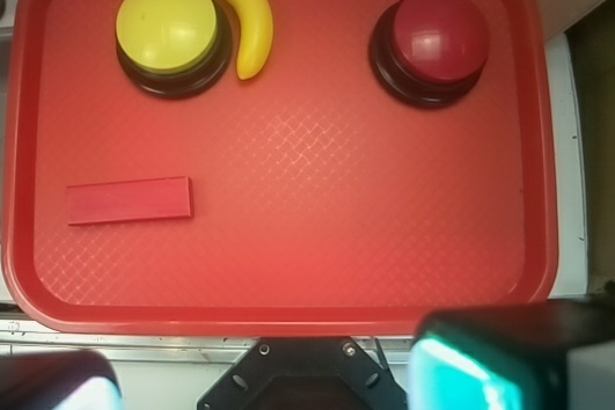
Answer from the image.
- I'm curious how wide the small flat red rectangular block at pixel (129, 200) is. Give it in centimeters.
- Best guess: 3 centimeters.
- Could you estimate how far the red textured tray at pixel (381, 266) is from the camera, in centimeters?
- 28 centimeters or so.
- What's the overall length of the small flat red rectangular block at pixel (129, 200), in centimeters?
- Probably 9 centimeters.
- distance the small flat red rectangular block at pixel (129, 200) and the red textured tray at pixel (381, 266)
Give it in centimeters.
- They're about 19 centimeters apart.
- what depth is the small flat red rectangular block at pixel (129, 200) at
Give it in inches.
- I'd estimate 11 inches.
